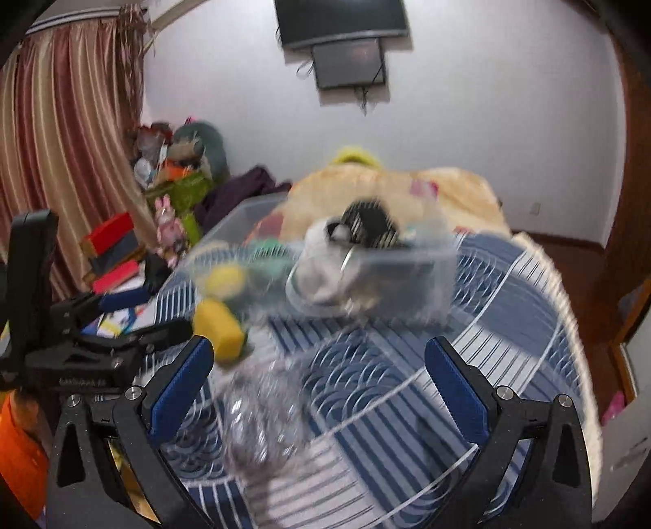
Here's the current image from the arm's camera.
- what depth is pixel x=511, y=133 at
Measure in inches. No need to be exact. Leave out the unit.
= 40
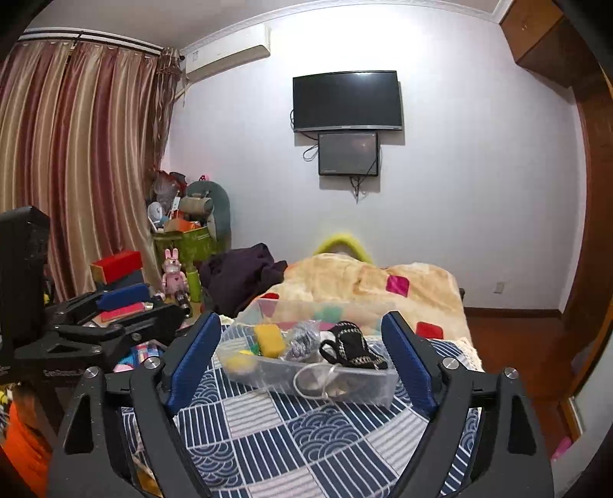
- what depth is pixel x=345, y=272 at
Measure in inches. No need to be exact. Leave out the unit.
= 34
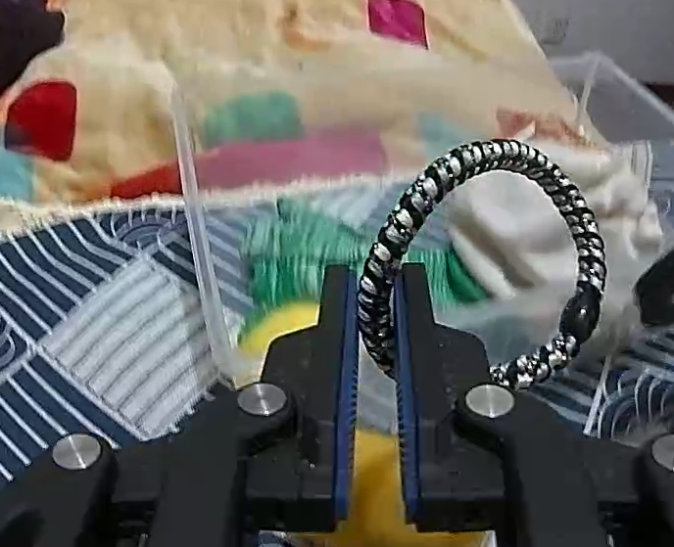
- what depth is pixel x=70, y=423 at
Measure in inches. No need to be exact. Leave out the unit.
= 9
